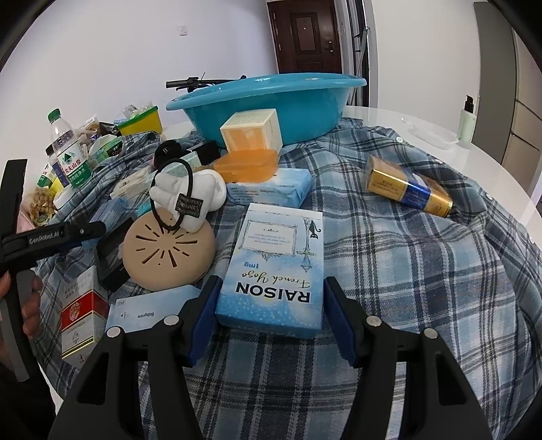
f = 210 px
point (125, 273) vs point (183, 73) closest: Point (125, 273).
point (275, 143) vs point (160, 222) closest: Point (160, 222).
point (407, 303) vs point (355, 144) closest: Point (407, 303).
